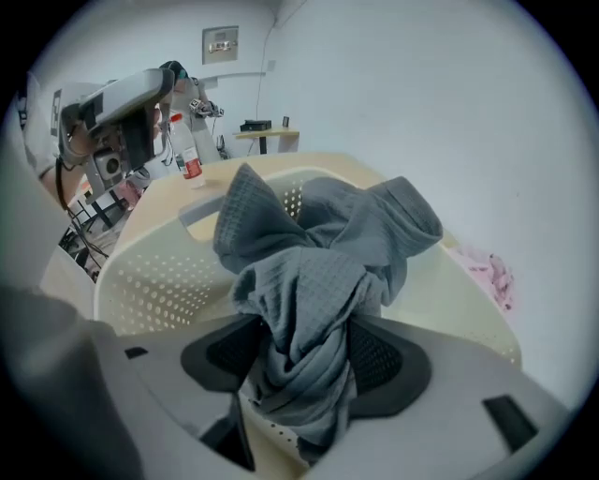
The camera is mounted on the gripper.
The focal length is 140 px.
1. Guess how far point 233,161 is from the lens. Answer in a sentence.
The z-distance from the camera to point 233,161 is 54.6 centimeters.
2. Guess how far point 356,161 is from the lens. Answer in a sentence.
The z-distance from the camera to point 356,161 is 70.4 centimeters.
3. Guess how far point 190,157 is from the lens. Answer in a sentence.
The z-distance from the camera to point 190,157 is 32.2 centimeters.
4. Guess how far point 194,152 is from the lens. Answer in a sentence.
The z-distance from the camera to point 194,152 is 32.6 centimeters.
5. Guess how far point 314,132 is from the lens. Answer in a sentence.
The z-distance from the camera to point 314,132 is 103.8 centimeters.
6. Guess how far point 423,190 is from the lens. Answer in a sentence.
The z-distance from the camera to point 423,190 is 46.4 centimeters.
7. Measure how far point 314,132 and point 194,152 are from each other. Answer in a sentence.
As the crow flies, point 314,132 to point 194,152 is 106.3 centimeters.
